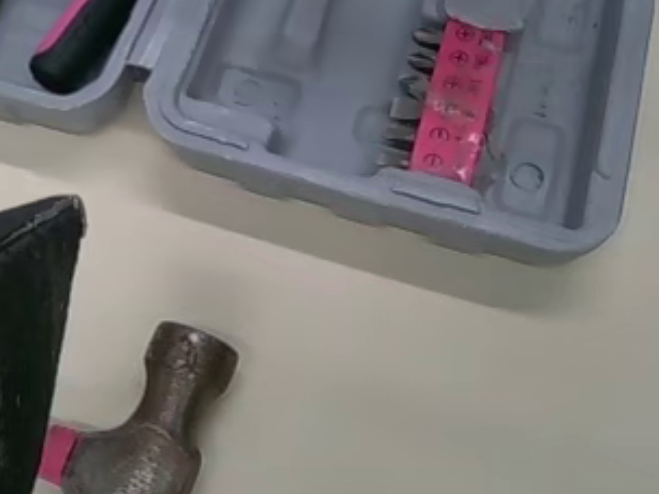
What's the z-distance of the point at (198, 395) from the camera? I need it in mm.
198 mm
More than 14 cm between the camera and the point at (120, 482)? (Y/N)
Y
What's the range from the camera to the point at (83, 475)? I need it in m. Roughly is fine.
0.19 m
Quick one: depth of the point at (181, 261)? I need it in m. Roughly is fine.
0.22 m
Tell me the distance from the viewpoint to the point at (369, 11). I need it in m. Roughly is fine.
0.23 m
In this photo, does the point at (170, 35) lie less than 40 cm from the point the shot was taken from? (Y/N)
Y
